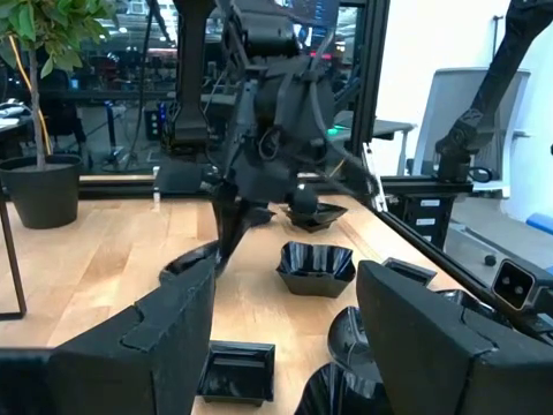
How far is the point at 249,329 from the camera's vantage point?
37.9 centimetres

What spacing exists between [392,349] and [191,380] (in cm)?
4.5

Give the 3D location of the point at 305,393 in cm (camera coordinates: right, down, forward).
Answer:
(2.0, 12.9, 25.7)

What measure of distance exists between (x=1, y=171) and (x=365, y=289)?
62.6cm

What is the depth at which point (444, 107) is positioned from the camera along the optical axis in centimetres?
164.1

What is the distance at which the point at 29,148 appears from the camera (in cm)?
193.1

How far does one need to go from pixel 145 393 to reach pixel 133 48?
3.31m

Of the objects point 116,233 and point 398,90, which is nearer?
point 116,233

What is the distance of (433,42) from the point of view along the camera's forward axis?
2.55 m

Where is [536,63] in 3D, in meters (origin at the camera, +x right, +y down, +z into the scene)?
(1.662, -0.921, 2.487)

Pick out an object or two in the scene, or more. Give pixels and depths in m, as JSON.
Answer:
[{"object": "small square plate", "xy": [235, 371], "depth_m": 0.309}]

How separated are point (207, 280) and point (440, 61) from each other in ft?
9.57

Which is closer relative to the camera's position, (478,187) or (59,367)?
(59,367)

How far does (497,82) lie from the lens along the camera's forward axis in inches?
28.12

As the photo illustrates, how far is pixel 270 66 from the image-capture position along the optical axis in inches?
15.20

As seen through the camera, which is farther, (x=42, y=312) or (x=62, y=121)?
(x=62, y=121)

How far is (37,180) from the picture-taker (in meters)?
0.54

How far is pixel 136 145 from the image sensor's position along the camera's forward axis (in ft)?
10.40
